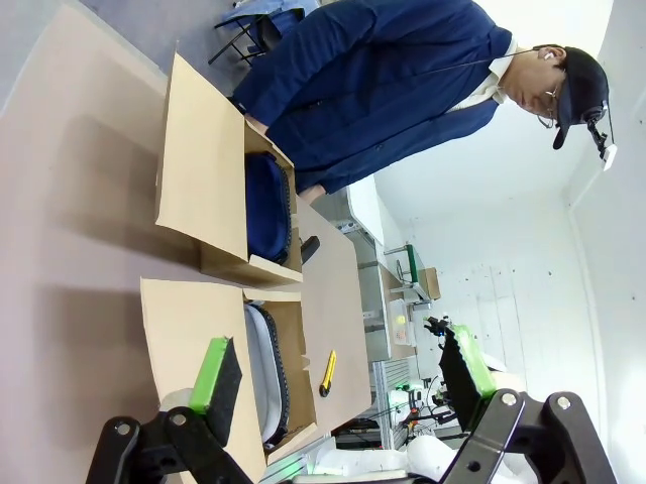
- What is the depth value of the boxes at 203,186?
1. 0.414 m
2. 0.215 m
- 1. 0.414 m
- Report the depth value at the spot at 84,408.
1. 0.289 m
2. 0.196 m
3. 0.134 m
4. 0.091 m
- 1. 0.289 m
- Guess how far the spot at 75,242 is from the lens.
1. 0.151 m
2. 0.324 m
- 2. 0.324 m
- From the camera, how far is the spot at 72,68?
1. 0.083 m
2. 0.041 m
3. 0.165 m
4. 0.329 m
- 4. 0.329 m
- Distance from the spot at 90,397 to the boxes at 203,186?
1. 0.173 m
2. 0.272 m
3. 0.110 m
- 2. 0.272 m
